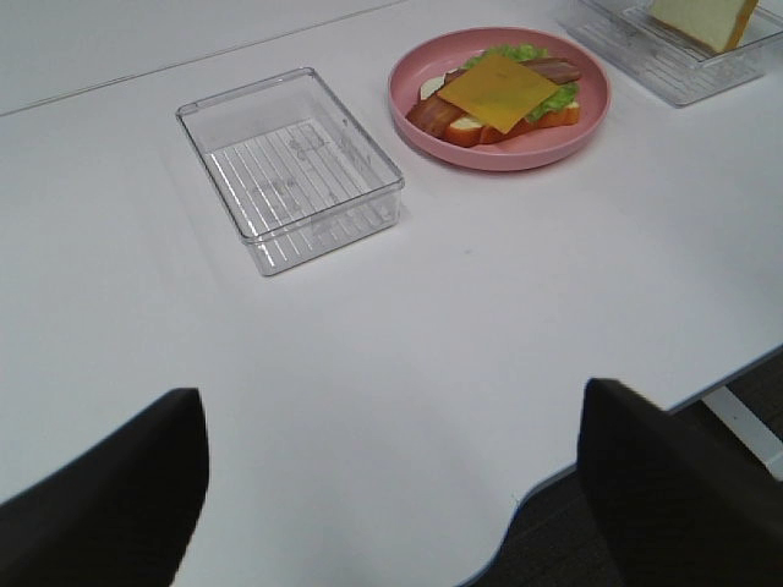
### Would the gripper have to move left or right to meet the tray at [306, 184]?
Left

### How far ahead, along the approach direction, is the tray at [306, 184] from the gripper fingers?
About 42.9 centimeters

